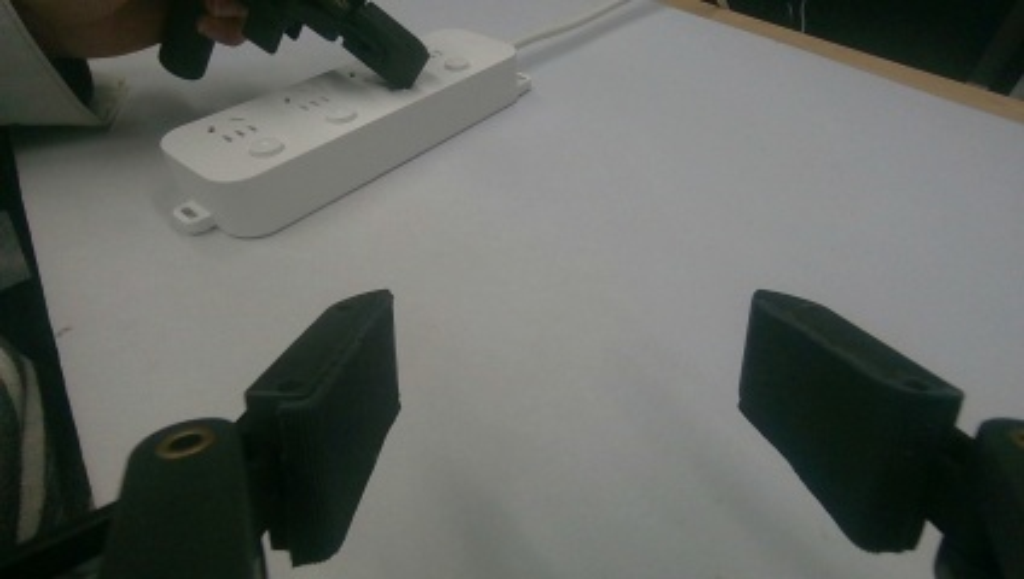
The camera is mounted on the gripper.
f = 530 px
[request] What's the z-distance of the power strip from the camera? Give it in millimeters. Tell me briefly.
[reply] 234 mm or so.
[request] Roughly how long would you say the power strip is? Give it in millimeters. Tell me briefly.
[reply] close to 195 mm
